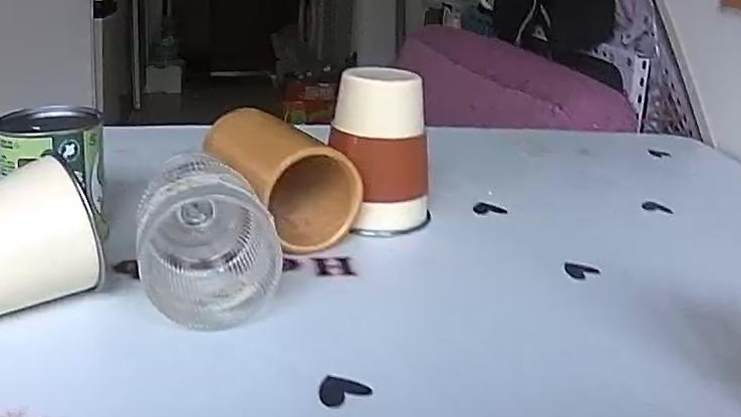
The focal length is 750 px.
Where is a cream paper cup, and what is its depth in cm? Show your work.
Position in the image: (378, 128)
Edge pixels: (372, 67), (384, 233)
Apparent size = sqrt((384 - 372)^2 + (233 - 67)^2) = 166 px
True size ≈ 11.3 cm
Depth = focal length * true size / apparent size = 750 * 11.3 / 166 = 51.1 cm
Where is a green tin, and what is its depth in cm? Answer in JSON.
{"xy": [71, 132], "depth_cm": 43.7}
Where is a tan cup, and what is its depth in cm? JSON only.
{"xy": [311, 191], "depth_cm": 49.4}
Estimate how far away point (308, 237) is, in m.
0.485
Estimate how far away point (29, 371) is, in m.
0.342
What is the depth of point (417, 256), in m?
0.485
